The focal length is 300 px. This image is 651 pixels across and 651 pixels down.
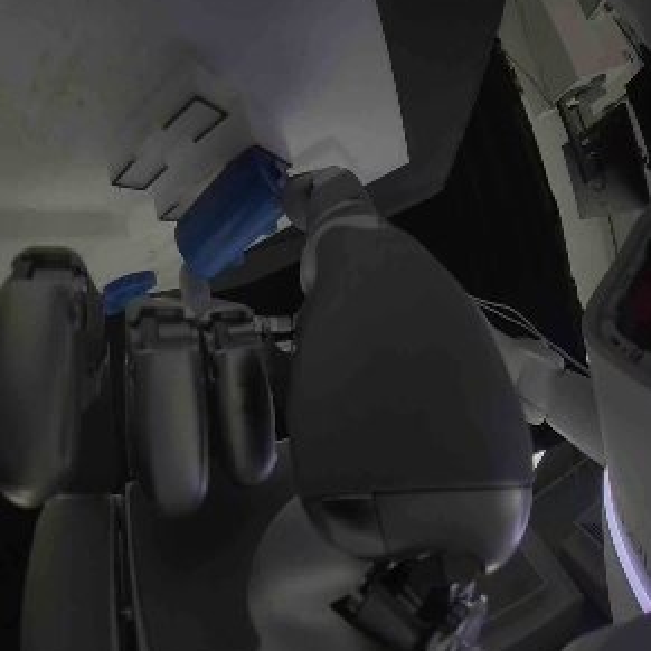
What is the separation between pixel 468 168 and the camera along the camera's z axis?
3.763ft

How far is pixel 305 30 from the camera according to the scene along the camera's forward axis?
0.290ft

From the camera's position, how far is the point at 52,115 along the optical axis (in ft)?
0.207

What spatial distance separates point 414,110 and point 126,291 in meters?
0.307

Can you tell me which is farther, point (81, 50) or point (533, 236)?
point (533, 236)

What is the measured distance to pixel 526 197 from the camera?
1.102 m

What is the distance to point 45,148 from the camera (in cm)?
7.3

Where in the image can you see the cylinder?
[233,220]

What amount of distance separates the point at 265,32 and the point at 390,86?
0.314 ft

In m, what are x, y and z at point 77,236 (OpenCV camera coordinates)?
(-0.136, -0.036, 0.125)

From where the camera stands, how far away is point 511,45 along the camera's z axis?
39.46 inches

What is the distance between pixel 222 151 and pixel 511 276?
137.2cm

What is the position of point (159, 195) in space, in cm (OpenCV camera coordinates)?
(-8.0, -5.0, 12.6)

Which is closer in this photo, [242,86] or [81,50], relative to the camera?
[81,50]

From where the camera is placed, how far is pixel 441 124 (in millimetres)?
245

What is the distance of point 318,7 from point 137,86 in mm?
69

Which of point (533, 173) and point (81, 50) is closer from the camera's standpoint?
point (81, 50)

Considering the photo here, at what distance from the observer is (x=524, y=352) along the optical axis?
488mm
